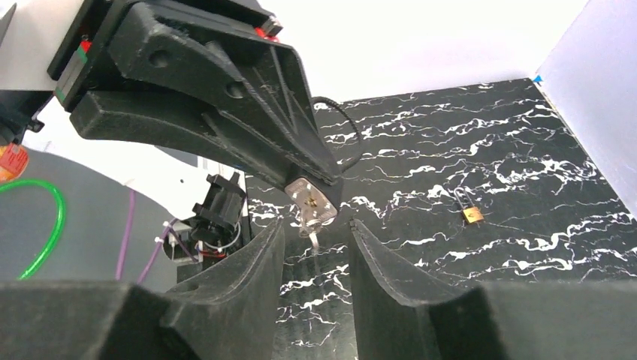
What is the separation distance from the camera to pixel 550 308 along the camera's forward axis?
0.033 meters

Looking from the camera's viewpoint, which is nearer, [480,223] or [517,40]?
[480,223]

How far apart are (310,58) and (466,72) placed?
0.378 meters

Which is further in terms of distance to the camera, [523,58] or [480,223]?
[523,58]

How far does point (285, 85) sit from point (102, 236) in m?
0.548

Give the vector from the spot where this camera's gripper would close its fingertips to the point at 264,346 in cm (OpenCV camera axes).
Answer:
(-1.5, 3.1, -5.0)

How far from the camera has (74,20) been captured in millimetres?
114

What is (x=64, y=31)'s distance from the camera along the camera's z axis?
0.118 metres

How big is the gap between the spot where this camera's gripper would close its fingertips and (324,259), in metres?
0.415

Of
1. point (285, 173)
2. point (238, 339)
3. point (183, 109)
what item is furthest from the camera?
point (285, 173)

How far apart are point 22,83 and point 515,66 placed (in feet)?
2.974

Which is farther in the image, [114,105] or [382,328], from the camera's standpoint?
[114,105]

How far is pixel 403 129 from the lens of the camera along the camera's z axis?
2.284ft

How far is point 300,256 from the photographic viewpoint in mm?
551

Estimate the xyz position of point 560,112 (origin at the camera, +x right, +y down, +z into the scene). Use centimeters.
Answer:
(54.8, -16.2, 73.0)

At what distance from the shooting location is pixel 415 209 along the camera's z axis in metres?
0.601

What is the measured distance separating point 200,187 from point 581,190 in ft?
2.297

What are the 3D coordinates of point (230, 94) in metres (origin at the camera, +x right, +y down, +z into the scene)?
(-0.037, -0.038, 0.138)

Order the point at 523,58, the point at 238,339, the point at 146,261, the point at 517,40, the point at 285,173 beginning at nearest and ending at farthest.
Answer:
the point at 238,339
the point at 285,173
the point at 146,261
the point at 517,40
the point at 523,58

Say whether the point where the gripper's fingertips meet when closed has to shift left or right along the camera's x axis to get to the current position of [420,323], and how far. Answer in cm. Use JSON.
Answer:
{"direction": "right", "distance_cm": 1.7}

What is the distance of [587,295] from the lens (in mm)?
33

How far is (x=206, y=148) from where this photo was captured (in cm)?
16.1

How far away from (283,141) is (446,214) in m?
0.510

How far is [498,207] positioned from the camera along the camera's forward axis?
1.986 ft

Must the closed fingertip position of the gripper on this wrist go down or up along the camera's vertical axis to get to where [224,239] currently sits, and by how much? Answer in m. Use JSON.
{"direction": "down", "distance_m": 0.074}

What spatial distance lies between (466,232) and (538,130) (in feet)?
1.051

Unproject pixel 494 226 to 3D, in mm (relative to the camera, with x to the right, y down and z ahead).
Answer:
(318, 78, 586)
